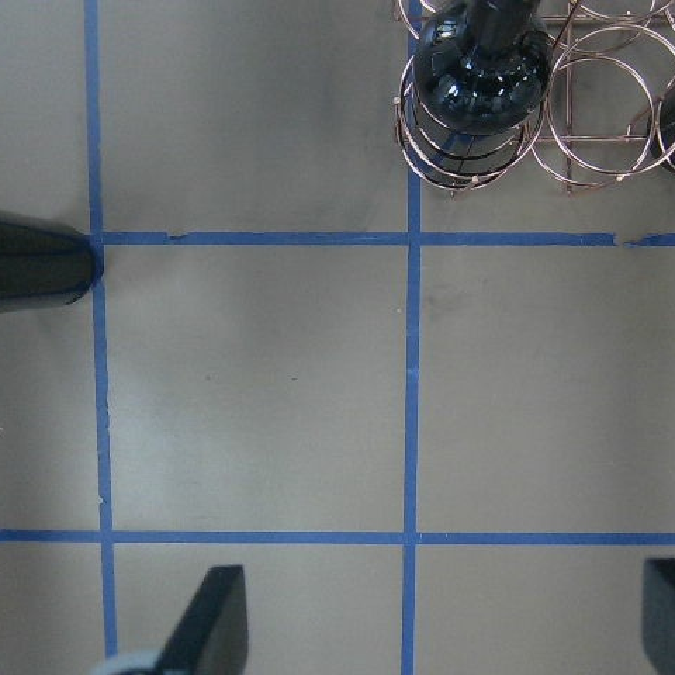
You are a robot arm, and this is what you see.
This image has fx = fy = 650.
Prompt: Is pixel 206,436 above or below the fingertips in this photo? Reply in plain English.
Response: In the photo, pixel 206,436 is above the fingertips.

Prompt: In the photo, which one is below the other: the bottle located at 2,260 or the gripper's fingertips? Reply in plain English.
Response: The gripper's fingertips appear below the bottle located at 2,260 in the photo.

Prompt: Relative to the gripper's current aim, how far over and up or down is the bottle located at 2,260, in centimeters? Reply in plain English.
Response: 24.0 centimetres left and 7.8 centimetres up in the end effector's frame.

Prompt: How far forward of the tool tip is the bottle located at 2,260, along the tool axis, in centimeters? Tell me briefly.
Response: 23.0 centimetres more.

